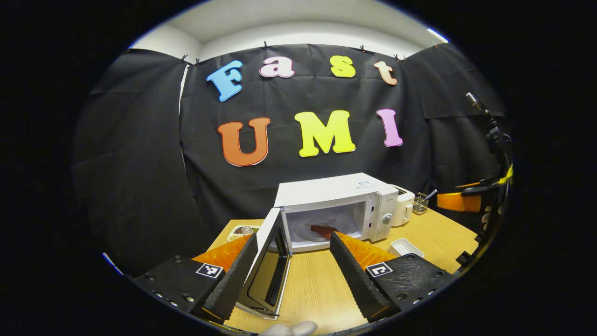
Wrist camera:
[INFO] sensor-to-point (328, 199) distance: 41.0 cm
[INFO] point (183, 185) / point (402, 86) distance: 169.4 cm
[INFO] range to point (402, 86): 74.9 cm
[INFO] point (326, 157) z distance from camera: 85.3 cm
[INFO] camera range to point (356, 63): 76.0 cm
